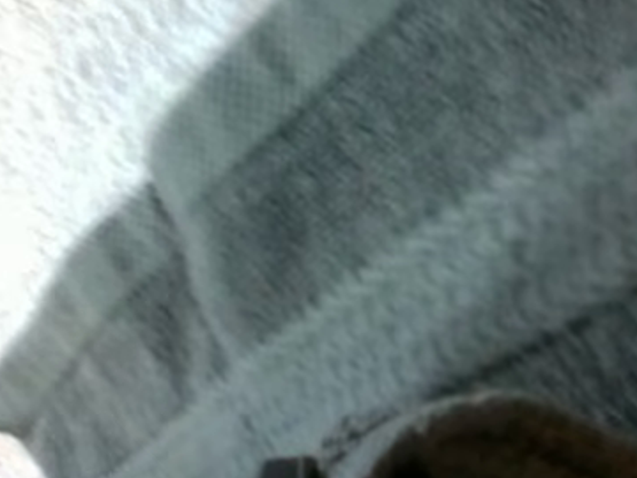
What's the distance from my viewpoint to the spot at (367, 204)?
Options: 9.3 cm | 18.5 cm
18.5 cm
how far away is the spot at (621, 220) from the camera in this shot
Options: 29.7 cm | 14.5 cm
14.5 cm
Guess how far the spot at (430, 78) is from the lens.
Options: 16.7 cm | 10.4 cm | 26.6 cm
16.7 cm
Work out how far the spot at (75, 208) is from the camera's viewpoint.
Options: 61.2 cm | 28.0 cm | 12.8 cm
28.0 cm
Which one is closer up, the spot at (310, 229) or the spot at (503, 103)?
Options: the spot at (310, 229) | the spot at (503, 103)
the spot at (503, 103)
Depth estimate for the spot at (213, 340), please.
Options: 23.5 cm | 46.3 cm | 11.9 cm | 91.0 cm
23.5 cm
